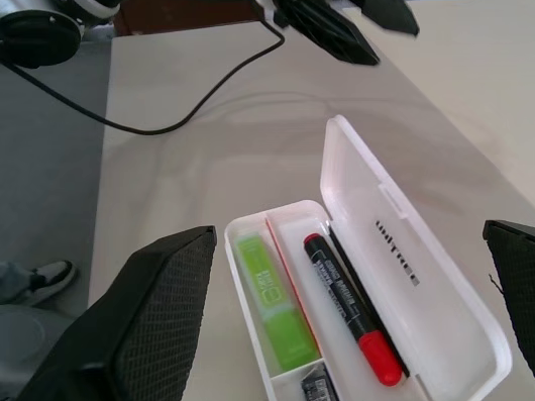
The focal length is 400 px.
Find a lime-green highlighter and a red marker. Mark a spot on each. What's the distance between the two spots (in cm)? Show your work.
Lime-green highlighter: pixel (286, 326), depth ≈ 28.5 cm
Red marker: pixel (382, 360), depth ≈ 26.1 cm
Gap across the image ≈ 6.6 cm
Depth gap = 28.5 - 26.1 = 2.4 cm
Distance = √(gap across the image² + depth gap²) = √(6.6² + 2.4²) = 7.0 cm
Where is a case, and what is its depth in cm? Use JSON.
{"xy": [409, 284], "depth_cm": 25.0}
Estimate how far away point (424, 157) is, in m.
0.421
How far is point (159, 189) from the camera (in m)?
0.390
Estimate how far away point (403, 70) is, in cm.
53.0
